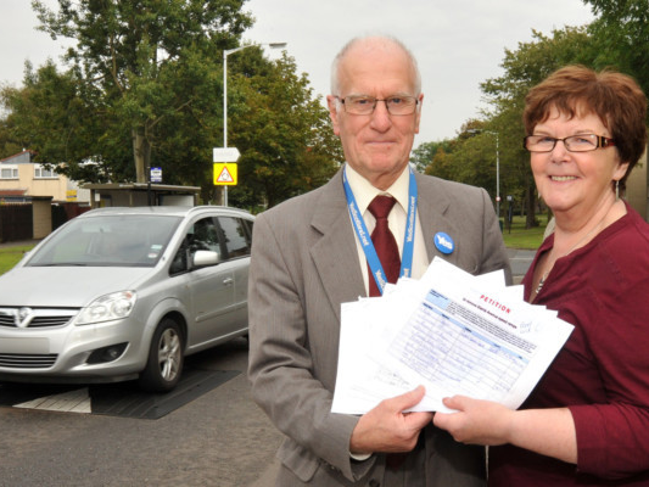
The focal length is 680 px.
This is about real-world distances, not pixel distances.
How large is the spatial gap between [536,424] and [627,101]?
94 cm

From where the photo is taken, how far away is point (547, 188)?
2.02 m

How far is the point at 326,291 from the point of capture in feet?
6.36

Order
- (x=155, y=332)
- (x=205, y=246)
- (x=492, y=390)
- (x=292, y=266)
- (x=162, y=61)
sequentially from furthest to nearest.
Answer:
1. (x=162, y=61)
2. (x=205, y=246)
3. (x=155, y=332)
4. (x=292, y=266)
5. (x=492, y=390)

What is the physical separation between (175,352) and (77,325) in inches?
49.8

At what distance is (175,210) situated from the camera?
8.13 m

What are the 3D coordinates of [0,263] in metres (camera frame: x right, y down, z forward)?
(-9.86, 0.61, 20.70)

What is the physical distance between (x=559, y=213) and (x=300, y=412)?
95 centimetres

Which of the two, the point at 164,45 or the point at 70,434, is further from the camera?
the point at 164,45

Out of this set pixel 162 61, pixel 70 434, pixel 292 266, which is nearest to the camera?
pixel 292 266

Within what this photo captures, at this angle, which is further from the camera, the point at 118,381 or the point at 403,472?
the point at 118,381

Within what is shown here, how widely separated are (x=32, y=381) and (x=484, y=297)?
575 centimetres

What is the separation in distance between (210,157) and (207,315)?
26.8 m

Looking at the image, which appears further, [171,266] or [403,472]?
[171,266]

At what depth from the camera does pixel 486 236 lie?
2.13m

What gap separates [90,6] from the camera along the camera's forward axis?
30063mm

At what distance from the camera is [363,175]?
83.9 inches

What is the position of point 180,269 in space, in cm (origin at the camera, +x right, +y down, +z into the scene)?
(-157, 29, 742)

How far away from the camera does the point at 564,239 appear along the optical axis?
204cm

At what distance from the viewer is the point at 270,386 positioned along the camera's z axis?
187 cm

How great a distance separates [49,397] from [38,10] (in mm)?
27555

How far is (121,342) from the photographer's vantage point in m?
6.31

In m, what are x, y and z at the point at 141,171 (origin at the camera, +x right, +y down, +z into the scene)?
(-8.33, -3.31, 30.98)
